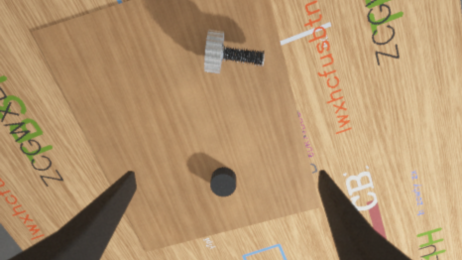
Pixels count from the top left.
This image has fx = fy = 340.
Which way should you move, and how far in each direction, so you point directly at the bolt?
Left by 2 cm; up by 2 cm.
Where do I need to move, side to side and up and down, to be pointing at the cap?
Left by 2 cm; down by 12 cm.
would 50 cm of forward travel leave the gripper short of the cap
Nope.
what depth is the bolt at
30 cm.
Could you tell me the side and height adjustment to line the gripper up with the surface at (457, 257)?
Right by 28 cm; down by 25 cm.
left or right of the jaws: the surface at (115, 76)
Left.
